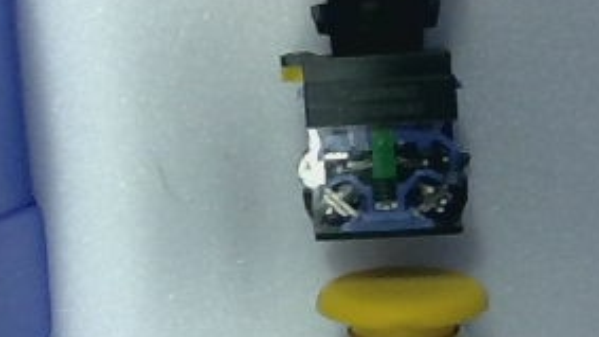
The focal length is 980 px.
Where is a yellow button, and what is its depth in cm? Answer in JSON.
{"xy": [396, 308], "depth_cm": 21.6}
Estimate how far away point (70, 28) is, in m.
0.239
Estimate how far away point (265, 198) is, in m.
0.242
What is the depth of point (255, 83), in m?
0.240
